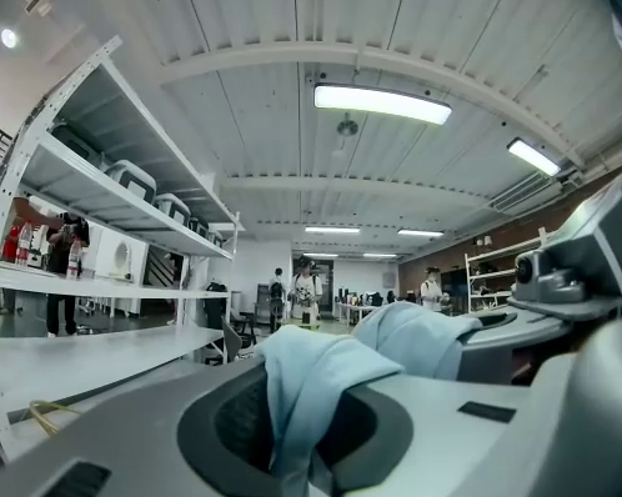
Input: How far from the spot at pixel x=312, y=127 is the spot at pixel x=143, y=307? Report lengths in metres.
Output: Roughly 4.71 m.
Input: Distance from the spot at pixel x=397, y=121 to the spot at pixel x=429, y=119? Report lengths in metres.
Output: Estimated: 0.56 m.
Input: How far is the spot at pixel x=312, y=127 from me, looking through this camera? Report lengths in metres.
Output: Approximately 2.01 m.
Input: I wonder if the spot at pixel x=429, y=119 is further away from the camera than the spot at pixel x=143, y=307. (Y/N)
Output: N.
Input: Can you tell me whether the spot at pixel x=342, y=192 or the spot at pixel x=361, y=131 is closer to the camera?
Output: The spot at pixel x=361, y=131 is the nearer one.
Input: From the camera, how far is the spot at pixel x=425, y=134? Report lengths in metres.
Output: The camera is 1.99 m from the spot at pixel x=425, y=134.
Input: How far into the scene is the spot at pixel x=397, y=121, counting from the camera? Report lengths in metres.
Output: Its depth is about 1.87 m.
